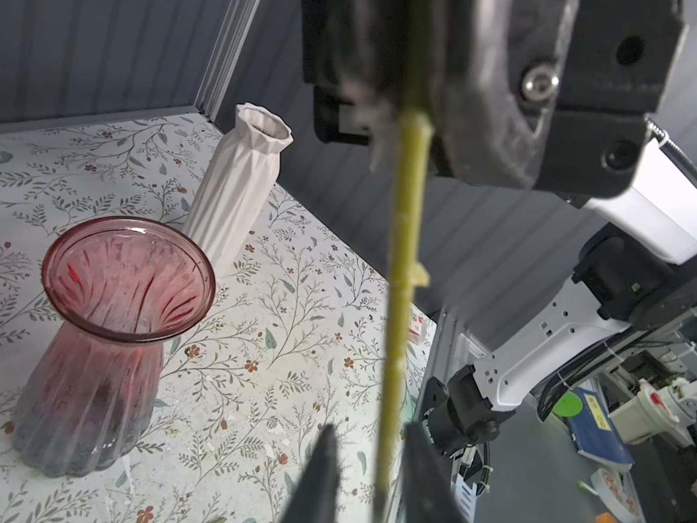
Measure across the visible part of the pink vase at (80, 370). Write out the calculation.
Actual span ≈ 22.2 cm
Opposite edges: (31, 464), (158, 223)
Span in pixels = √((158 − 31)² + (464 − 223)²) = 272 px
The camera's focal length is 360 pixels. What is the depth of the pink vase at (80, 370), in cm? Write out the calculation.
Depth = focal length × actual span ÷ span in pixels = 360 × 22.2 ÷ 272 = 29.4 cm
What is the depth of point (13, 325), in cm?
36.1
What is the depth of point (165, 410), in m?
0.389
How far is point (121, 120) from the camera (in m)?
0.644
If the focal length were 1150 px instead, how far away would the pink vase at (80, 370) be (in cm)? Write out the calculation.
Depth = focal length × actual span ÷ span in pixels = 1150 × 22.2 ÷ 272 = 93.9 cm
